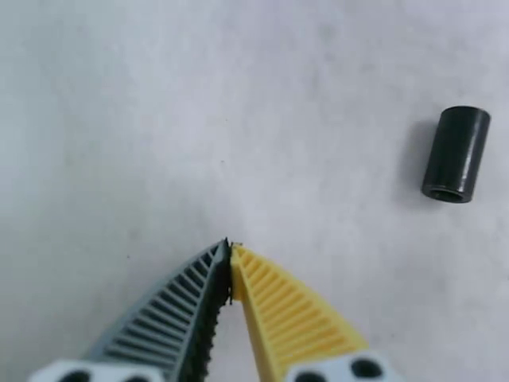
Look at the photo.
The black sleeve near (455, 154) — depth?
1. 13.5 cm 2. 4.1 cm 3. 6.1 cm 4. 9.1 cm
1.
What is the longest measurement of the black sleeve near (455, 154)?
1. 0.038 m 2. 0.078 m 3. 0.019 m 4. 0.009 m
1.
